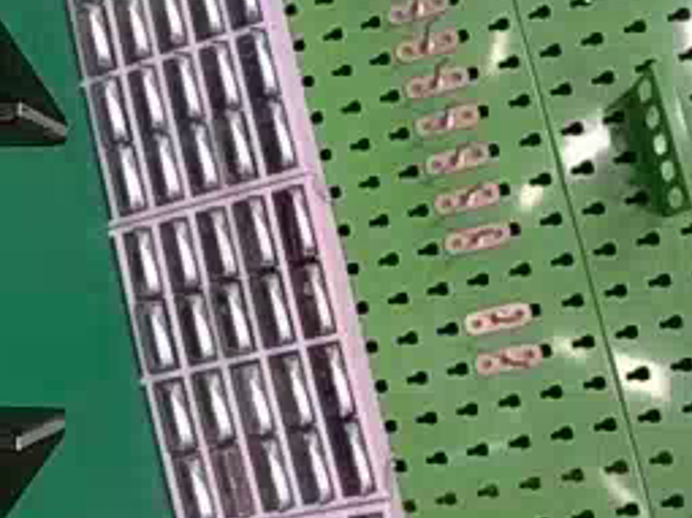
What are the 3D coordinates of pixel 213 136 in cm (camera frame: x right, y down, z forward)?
(-13.9, -12.7, 60.6)

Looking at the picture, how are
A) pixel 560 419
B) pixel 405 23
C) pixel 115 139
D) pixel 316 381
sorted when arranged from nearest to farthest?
pixel 316 381 < pixel 115 139 < pixel 560 419 < pixel 405 23

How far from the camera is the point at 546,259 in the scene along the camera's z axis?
2.325 ft

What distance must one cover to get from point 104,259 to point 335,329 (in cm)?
24.8

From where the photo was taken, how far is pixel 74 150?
583 millimetres

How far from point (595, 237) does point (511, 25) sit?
27.7 cm

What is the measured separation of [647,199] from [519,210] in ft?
0.48

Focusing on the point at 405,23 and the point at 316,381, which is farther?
the point at 405,23

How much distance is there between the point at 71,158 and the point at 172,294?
168 millimetres

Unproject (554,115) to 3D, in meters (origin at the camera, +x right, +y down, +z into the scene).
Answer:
(0.249, -0.172, 0.719)

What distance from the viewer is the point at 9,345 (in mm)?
427

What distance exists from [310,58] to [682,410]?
61.6cm

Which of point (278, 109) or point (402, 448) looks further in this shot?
point (402, 448)

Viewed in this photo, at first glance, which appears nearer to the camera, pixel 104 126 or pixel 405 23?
pixel 104 126

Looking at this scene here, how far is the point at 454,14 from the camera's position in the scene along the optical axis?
74.1cm

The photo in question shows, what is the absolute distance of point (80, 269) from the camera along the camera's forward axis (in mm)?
542

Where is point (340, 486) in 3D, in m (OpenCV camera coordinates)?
(-0.006, 0.224, 0.567)

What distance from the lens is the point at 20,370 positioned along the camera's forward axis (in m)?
0.43

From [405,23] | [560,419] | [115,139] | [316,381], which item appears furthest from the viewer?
[405,23]

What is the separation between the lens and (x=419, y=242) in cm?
72.8

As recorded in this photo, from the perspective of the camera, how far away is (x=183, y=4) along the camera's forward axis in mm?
618

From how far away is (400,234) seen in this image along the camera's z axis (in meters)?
0.73

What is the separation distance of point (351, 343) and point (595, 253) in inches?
12.12
